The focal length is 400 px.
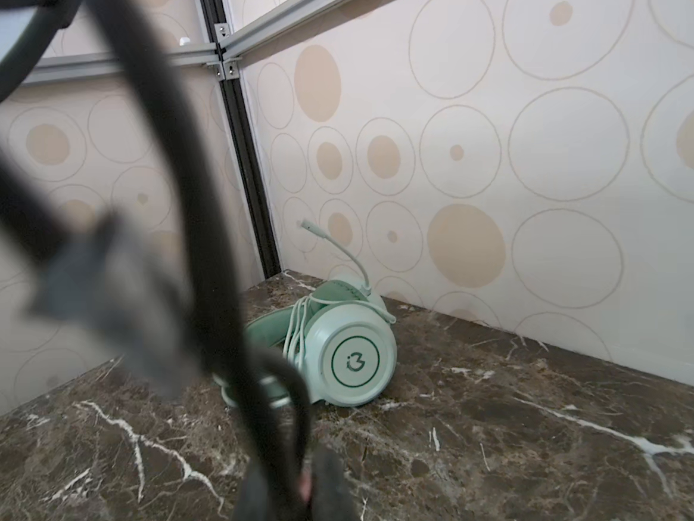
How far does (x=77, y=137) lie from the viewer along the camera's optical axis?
58.0 centimetres

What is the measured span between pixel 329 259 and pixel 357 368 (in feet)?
1.101

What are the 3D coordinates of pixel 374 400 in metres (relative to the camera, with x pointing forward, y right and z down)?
(0.443, 0.026, 0.139)

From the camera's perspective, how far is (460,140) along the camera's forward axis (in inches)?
19.25

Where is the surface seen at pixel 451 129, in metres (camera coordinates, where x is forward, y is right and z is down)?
(0.493, 0.121, -0.147)

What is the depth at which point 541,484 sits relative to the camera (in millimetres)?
338

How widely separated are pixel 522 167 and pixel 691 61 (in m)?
0.147

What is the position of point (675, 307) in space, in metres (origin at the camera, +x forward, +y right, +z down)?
(0.409, 0.293, 0.038)

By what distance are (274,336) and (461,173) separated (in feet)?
1.020

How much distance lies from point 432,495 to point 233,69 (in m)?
0.695

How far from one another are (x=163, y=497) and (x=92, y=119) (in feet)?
1.759

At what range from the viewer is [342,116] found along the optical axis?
0.600 m

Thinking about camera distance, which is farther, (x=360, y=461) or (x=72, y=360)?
(x=72, y=360)

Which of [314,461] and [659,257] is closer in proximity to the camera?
[314,461]

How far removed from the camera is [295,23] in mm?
554

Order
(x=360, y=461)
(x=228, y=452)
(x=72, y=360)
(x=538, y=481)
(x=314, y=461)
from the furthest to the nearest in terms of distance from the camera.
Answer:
(x=72, y=360) → (x=228, y=452) → (x=360, y=461) → (x=538, y=481) → (x=314, y=461)

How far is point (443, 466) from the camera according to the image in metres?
0.362

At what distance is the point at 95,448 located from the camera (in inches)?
16.90

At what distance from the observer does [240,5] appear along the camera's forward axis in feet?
2.184

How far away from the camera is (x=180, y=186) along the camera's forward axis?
59mm

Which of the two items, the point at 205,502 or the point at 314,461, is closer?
the point at 314,461

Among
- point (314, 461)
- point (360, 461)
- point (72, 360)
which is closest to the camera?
point (314, 461)

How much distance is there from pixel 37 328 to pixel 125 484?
1.146 feet
